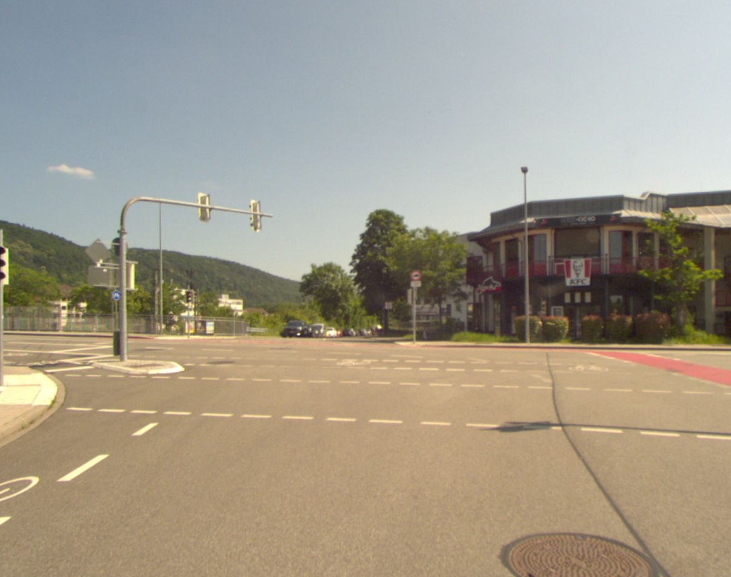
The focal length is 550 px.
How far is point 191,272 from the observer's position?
37.4m

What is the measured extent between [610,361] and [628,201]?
1971cm

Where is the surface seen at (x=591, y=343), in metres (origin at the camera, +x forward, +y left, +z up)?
(27.46, -11.71, -2.85)

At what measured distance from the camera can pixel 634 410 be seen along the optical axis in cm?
864

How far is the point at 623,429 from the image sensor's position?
721cm

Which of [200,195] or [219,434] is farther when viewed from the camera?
[200,195]

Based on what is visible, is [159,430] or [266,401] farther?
[266,401]

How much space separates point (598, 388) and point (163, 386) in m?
9.76

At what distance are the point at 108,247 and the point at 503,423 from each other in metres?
13.8

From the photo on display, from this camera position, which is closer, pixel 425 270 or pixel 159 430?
pixel 159 430

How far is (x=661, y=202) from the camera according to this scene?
34.1 metres

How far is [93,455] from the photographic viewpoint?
6.96 meters

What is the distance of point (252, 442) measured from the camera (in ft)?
23.9

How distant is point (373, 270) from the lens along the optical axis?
170 feet

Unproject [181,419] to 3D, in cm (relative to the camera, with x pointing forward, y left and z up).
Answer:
(913, 294, -214)

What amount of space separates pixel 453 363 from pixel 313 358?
5272mm

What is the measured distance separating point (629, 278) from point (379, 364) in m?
22.2

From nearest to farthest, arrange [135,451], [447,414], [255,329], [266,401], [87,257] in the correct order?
[135,451], [447,414], [266,401], [87,257], [255,329]

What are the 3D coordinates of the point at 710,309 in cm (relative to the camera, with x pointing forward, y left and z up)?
(3064, -2015, -124)

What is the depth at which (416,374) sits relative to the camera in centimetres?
1441

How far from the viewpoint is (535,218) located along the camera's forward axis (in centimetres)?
3407

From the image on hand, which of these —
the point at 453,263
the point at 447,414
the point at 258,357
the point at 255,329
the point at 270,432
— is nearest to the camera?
the point at 270,432

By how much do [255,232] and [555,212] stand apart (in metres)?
19.5
